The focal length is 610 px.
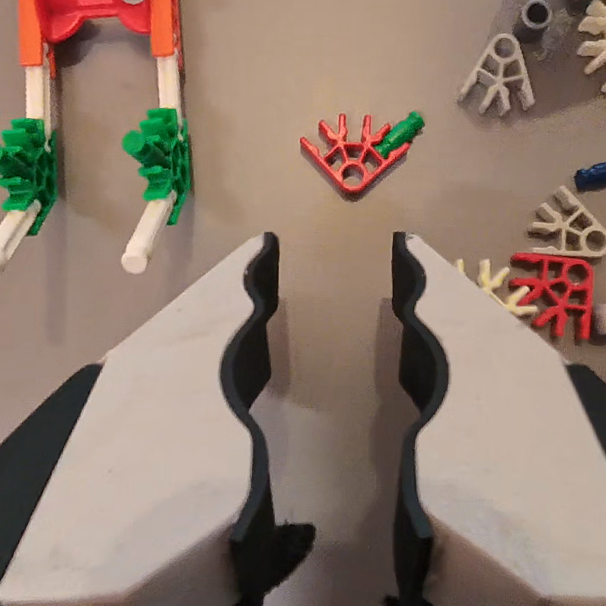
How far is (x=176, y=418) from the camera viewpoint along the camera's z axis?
85 millimetres

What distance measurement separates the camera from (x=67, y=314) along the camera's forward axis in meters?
0.189

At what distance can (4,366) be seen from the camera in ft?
0.618

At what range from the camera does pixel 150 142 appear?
0.156m
